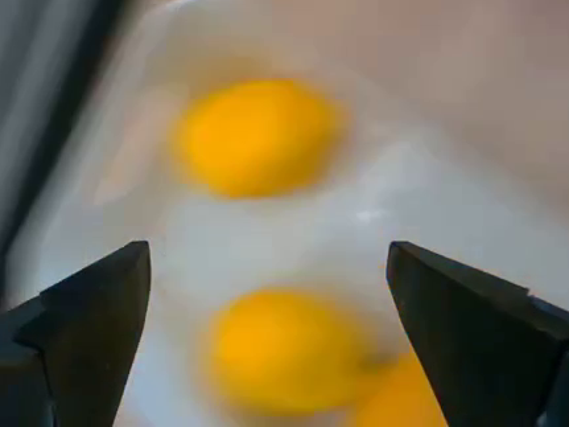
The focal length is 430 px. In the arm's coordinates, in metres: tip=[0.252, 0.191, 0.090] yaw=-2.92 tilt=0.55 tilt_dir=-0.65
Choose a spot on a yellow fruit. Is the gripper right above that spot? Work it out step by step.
Yellow fruit: pixel (258, 135)
Going straight down, the gripper lands at: (332, 246)
Gap right in the image ≈ -0.017 m
Gap up in the image ≈ 0.044 m
Image right, in the arm's axes = (cos(yaw), sin(yaw)) = (cos(-2.92), sin(-2.92)) = (-0.976, -0.220)
Image up, in the arm's axes = (-sin(yaw), cos(yaw)) = (0.220, -0.976)
Move = gap right * image right + gap up * image up = -0.017 * (-0.976, -0.220) + 0.044 * (0.220, -0.976) = (0.026, -0.039) m
Target = tip + move = (0.252, 0.191) + (0.026, -0.039) = (0.278, 0.152) m
Length of the move = sqrt(0.026^2 + (-0.039)^2) = 0.047 m
Lined up (within 0.02 m)? 0.047 >= 0.02, so no
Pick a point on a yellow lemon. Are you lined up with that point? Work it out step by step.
Yellow lemon: pixel (398, 405)
Going straight down, the gripper lands at: (332, 246)
Gap right in the image ≈ 0.029 m
Gap up in the image ≈ -0.050 m
Image right, in the arm's axes = (cos(yaw), sin(yaw)) = (cos(-2.92), sin(-2.92)) = (-0.976, -0.220)
Image up, in the arm's axes = (-sin(yaw), cos(yaw)) = (0.220, -0.976)
Move = gap right * image right + gap up * image up = 0.029 * (-0.976, -0.220) + (-0.050) * (0.220, -0.976) = (-0.039, 0.042) m
Target = tip + move = (0.252, 0.191) + (-0.039, 0.042) = (0.213, 0.233) m
Length of the move = sqrt((-0.039)^2 + 0.042^2) = 0.057 m
Lined up (within 0.02 m)? 0.057 >= 0.02, so no
